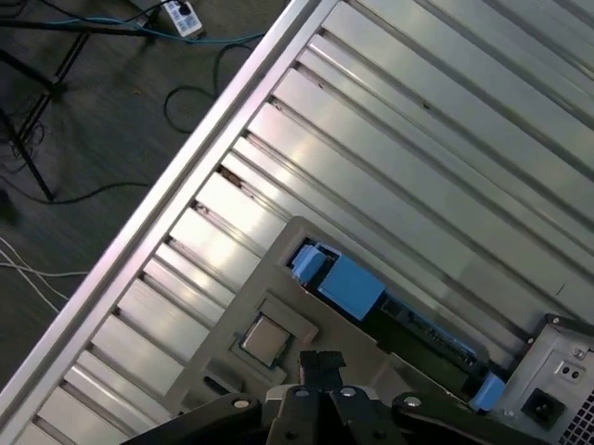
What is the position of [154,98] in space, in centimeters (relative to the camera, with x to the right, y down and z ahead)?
(-45.3, -41.4, 118.3)

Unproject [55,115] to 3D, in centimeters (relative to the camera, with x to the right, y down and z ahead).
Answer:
(-77.1, -35.9, 117.3)

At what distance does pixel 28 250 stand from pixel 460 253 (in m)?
1.308

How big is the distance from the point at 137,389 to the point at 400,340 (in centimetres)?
26.1

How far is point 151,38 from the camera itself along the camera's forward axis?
3.887 feet

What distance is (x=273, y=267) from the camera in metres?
0.324

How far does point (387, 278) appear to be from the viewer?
331mm

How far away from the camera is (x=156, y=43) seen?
3.888ft

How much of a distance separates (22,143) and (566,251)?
4.491 ft

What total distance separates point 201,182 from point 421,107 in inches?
8.49

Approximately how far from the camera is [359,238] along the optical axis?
0.336 m

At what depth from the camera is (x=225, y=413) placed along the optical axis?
0.340 ft

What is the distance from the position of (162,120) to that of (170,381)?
1028mm

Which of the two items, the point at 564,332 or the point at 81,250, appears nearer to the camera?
the point at 564,332

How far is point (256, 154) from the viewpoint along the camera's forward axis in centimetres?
33.8

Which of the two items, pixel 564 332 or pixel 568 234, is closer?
pixel 564 332

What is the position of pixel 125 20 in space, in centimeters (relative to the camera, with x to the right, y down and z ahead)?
(-51.7, -63.0, 111.4)

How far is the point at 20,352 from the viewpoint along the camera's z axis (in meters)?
1.164

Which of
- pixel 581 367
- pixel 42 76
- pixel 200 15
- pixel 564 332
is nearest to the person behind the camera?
pixel 581 367

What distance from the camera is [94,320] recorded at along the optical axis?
12.99 inches

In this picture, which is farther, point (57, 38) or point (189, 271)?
point (57, 38)

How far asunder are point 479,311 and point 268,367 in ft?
0.646

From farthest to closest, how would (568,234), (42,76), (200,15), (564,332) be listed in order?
1. (200,15)
2. (42,76)
3. (568,234)
4. (564,332)
